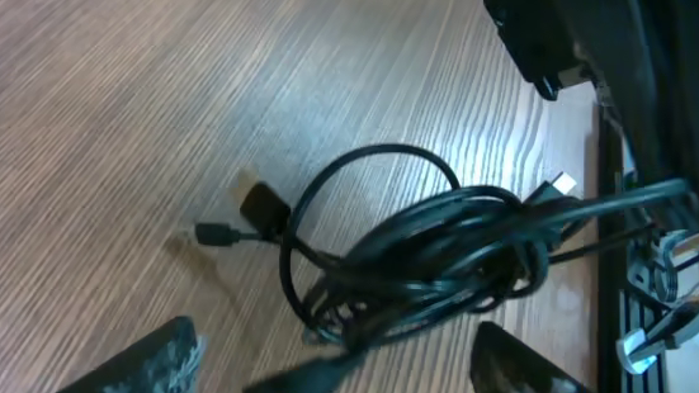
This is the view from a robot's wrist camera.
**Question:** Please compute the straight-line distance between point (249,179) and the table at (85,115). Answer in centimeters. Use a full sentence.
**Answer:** The table at (85,115) lies at a distance from point (249,179) of about 9.5 centimetres.

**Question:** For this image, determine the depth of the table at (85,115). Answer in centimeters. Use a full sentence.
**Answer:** Measured from the camera, the table at (85,115) is 22.0 centimetres away.

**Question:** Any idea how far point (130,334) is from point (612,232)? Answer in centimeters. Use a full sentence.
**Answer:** The distance separating point (130,334) and point (612,232) is roughly 40.0 centimetres.

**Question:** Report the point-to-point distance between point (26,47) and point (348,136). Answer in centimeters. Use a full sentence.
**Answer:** The 3D distance between point (26,47) and point (348,136) comes to 19.6 centimetres.

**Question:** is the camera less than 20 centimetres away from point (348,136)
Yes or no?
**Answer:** no

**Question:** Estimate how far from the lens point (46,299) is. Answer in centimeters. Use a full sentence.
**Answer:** The depth of point (46,299) is 18.7 centimetres.

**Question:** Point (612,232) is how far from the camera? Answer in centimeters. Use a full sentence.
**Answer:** Point (612,232) lies at roughly 38.5 centimetres from the camera.

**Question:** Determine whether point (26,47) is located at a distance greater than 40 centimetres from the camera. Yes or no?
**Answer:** no

